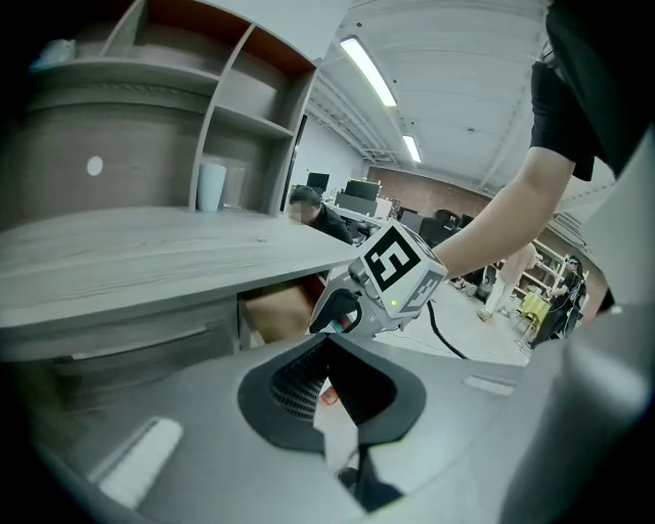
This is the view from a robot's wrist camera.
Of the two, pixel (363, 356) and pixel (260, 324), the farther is pixel (260, 324).
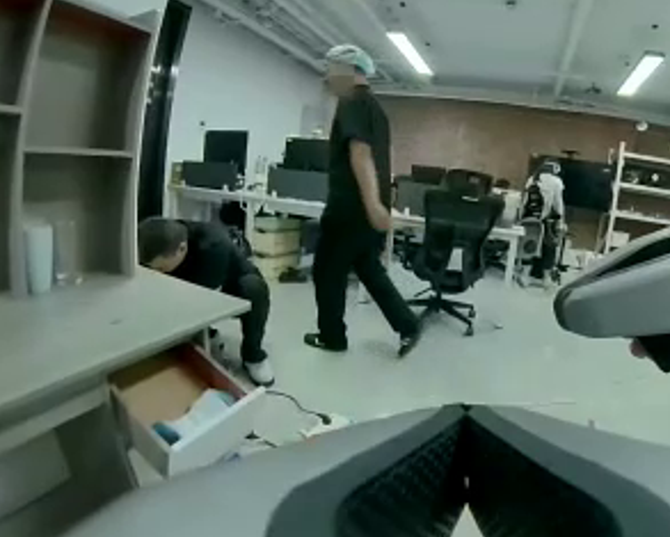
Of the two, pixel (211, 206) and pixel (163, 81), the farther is pixel (211, 206).
